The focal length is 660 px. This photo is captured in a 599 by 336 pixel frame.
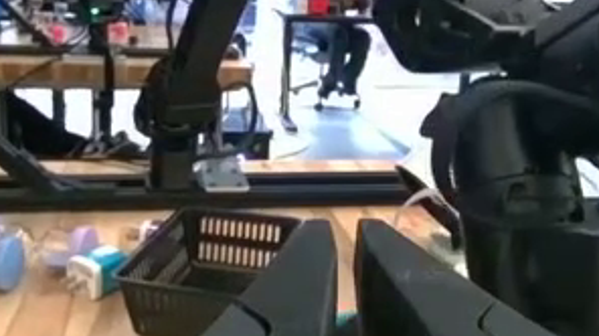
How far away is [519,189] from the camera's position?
0.934 feet

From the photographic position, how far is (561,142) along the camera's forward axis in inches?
11.20

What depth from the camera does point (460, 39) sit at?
0.983 feet

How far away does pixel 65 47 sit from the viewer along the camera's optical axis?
173.9cm

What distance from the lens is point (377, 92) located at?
4.42m

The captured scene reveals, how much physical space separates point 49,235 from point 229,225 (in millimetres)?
187

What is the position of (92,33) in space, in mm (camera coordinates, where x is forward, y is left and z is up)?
(1742, 558, 363)

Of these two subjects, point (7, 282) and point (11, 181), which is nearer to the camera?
point (7, 282)

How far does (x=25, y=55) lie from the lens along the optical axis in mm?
1673

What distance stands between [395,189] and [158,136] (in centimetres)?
28.9

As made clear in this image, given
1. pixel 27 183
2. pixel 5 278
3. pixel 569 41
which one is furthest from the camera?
pixel 27 183

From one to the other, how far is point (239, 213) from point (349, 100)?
3.60 m

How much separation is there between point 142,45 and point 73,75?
0.683 feet

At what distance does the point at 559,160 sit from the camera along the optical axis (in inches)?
11.38

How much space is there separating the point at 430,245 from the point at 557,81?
16.16 inches

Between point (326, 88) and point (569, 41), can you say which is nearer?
point (569, 41)

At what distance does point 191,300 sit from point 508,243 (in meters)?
0.26

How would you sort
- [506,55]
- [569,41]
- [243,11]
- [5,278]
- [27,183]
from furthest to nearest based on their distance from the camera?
[27,183] > [243,11] > [5,278] > [506,55] > [569,41]

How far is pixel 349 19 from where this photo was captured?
3793 millimetres

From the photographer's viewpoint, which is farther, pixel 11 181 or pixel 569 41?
pixel 11 181

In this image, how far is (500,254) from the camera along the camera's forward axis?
281 mm

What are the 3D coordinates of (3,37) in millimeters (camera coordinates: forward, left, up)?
(1959, 900, 397)

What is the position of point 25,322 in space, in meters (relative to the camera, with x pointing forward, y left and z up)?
(0.500, 0.209, -0.117)
